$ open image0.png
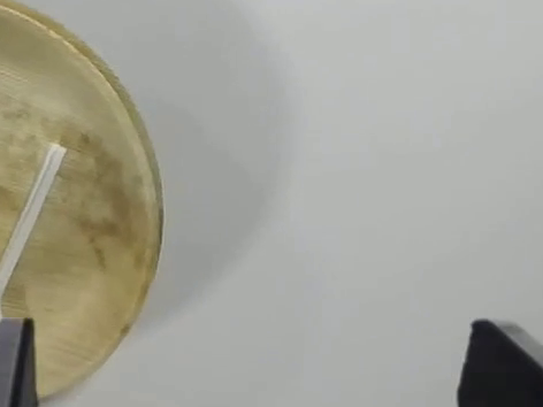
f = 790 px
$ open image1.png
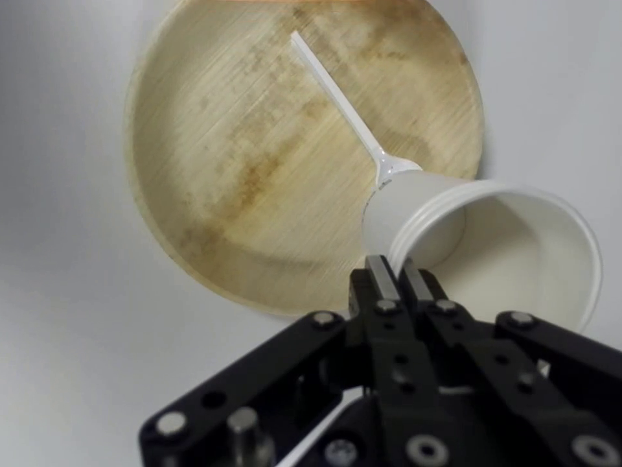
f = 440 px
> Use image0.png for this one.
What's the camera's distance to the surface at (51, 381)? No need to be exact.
About 0.46 m from the camera.
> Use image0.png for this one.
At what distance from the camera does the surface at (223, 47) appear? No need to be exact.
Approximately 0.48 m.
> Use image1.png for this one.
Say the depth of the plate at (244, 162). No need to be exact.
The camera is 0.34 m from the plate at (244, 162).
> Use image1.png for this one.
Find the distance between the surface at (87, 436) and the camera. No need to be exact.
Approximately 0.44 m.
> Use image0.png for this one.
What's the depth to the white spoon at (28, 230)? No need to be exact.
0.44 m from the camera.
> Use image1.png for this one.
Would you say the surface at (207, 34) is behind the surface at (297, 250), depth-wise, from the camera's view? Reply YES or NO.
NO
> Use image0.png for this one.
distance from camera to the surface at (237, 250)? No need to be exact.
It's roughly 0.52 m from the lens.
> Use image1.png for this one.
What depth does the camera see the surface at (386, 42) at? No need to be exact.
That's 0.30 m.
